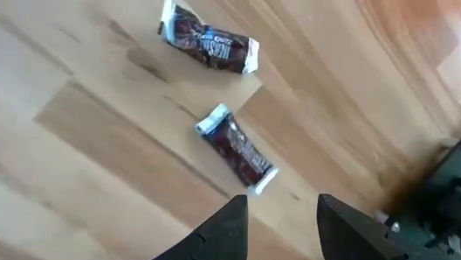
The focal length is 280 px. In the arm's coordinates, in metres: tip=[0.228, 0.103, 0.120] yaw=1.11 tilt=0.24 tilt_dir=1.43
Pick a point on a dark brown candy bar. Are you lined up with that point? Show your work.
Dark brown candy bar: pixel (226, 51)
Spot straight below the gripper: (236, 135)
Offset right in the picture ≈ -0.007 m
Offset up in the picture ≈ 0.064 m
Picture right, in the arm's axes = (cos(yaw), sin(yaw)) = (cos(1.11), sin(1.11)) = (0.445, 0.896)
Picture up, in the arm's axes = (-sin(yaw), cos(yaw)) = (-0.896, 0.445)
Move = offset right * picture right + offset up * picture up = -0.007 * (0.445, 0.896) + 0.064 * (-0.896, 0.445) = (-0.060, 0.022) m
New position = tip + move = (0.228, 0.103) + (-0.060, 0.022) = (0.168, 0.125) m
Length of the move = sqrt((-0.060)^2 + 0.022^2) = 0.064 m
Lined up (within 0.02 m)? 0.064 >= 0.02, so no
